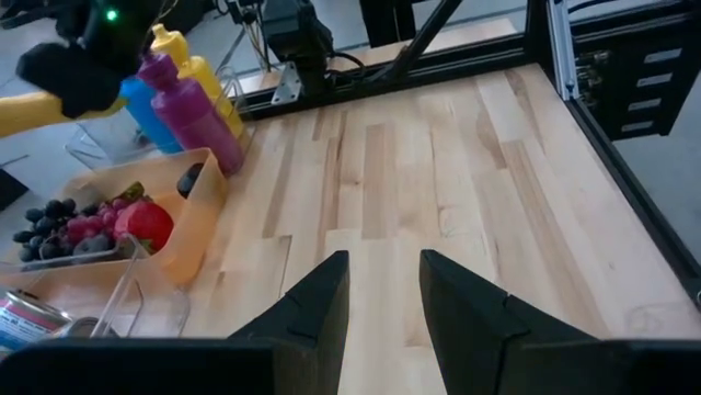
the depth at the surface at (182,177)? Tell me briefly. The z-distance from the camera to the surface at (182,177) is 19.3 inches.
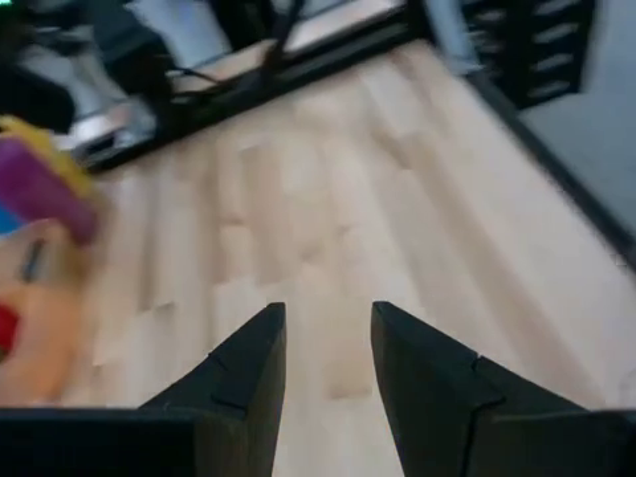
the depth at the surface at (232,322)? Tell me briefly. The z-distance from the camera to the surface at (232,322) is 15.1 inches.
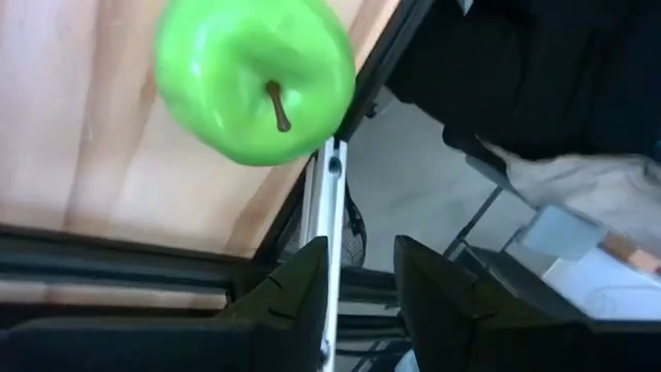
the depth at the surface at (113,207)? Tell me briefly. The z-distance from the camera to the surface at (113,207) is 7.5 inches.
